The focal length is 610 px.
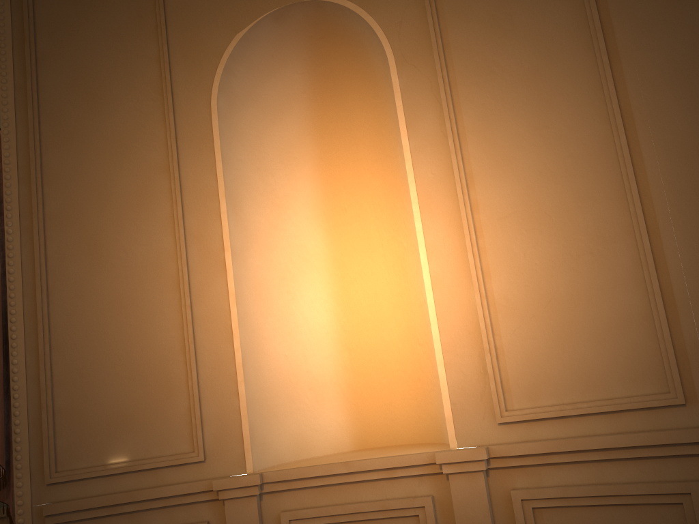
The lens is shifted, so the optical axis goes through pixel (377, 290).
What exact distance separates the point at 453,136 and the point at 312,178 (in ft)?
3.23

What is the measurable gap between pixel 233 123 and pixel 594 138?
5.95 ft

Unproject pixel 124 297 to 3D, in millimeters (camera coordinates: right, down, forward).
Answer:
(-1205, 34, 2885)

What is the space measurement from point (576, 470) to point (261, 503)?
1370mm

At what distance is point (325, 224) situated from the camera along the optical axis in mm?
3324

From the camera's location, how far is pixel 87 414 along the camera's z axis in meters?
2.77

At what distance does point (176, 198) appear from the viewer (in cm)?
296

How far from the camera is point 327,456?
3.06 metres

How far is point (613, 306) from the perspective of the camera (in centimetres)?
231

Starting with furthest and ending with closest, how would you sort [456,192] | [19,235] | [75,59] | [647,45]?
[75,59] → [19,235] → [456,192] → [647,45]

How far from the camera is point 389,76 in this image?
10.0 ft

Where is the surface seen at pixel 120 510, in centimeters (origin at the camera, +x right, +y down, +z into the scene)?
(-114, 98, 269)

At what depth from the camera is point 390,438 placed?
3.09 m

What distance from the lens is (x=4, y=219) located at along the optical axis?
287 cm

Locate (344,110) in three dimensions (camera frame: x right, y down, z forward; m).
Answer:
(-0.18, -1.00, 3.38)

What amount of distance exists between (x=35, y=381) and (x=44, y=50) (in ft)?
5.47

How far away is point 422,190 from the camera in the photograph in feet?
8.94

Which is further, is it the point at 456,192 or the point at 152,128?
the point at 152,128

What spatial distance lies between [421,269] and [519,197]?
23.6 inches

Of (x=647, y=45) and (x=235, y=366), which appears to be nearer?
(x=647, y=45)

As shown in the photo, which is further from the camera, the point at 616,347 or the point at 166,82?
the point at 166,82

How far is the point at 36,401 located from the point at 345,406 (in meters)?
1.45

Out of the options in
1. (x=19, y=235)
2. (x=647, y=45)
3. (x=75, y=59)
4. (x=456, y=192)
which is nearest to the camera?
(x=647, y=45)
